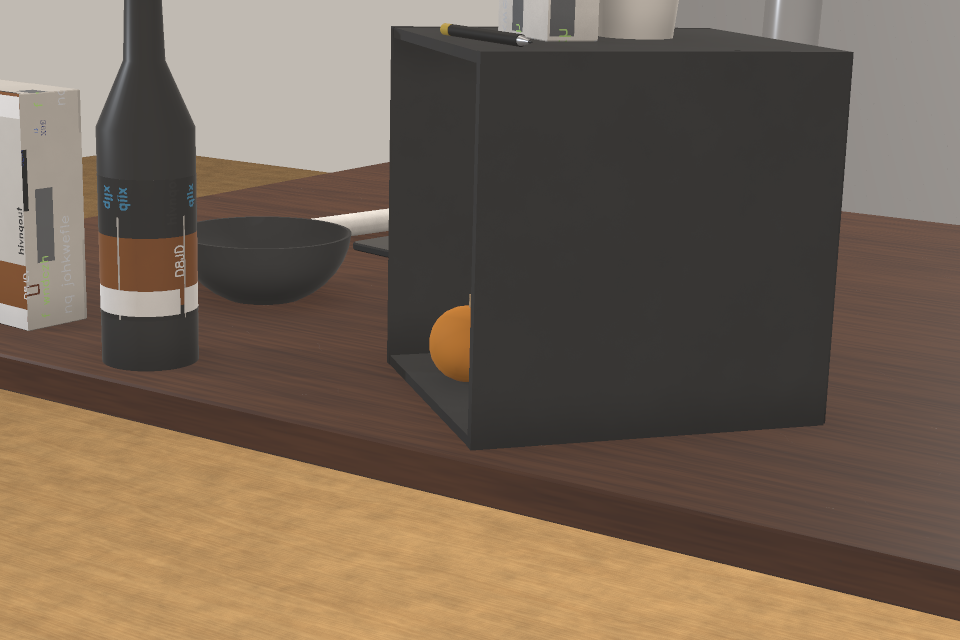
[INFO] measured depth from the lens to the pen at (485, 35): 45 inches
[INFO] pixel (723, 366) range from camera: 46 inches
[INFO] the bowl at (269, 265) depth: 58 inches
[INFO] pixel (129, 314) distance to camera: 51 inches
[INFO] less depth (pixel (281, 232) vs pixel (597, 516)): pixel (597, 516)
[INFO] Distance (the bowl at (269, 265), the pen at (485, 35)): 16 inches
